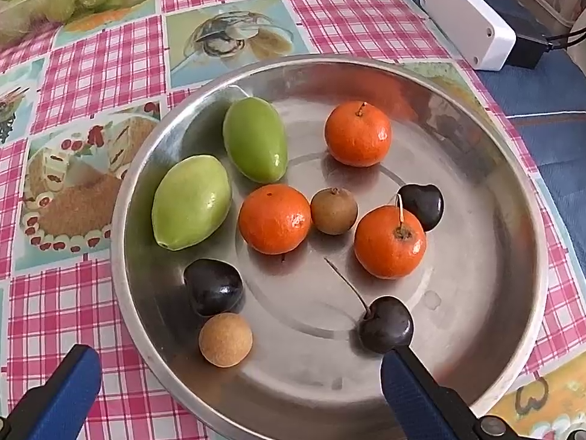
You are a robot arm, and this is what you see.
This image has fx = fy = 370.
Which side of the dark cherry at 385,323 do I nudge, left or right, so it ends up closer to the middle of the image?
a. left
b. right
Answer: b. right
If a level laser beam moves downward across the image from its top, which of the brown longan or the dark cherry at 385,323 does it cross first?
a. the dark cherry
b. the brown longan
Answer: b. the brown longan
